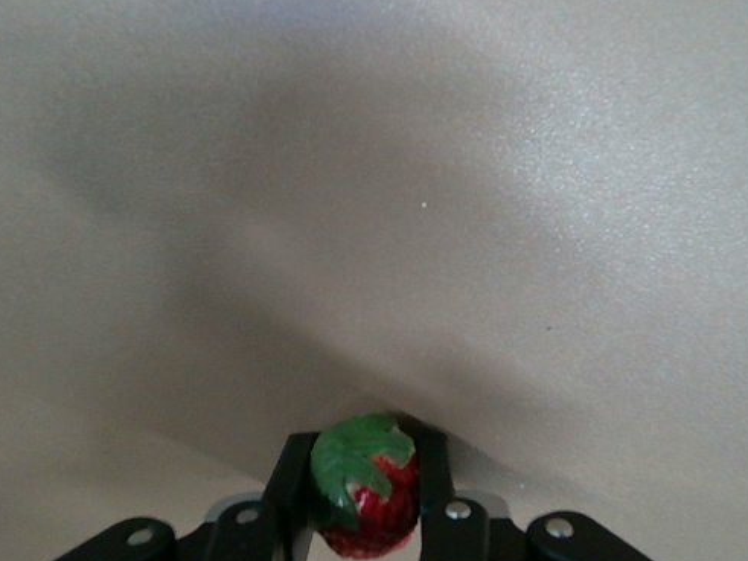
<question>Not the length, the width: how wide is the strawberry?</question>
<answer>0.02 m</answer>
